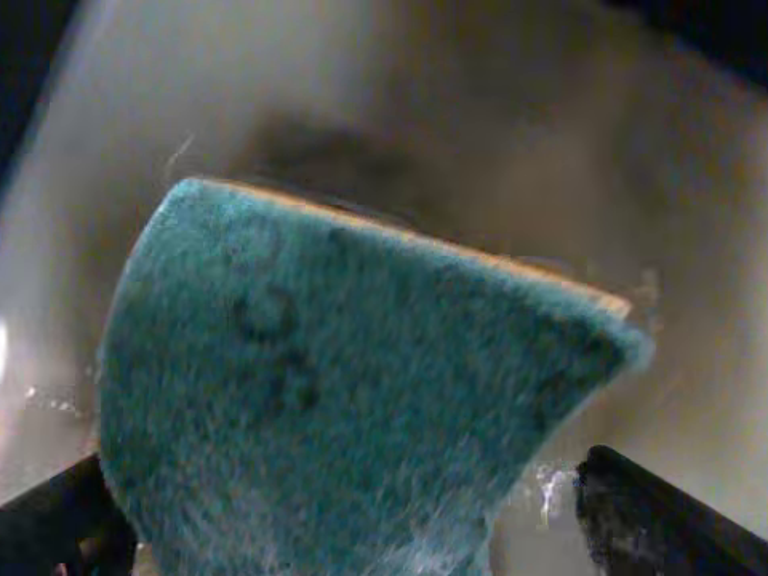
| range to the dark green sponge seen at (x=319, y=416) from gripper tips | 3.0 centimetres |
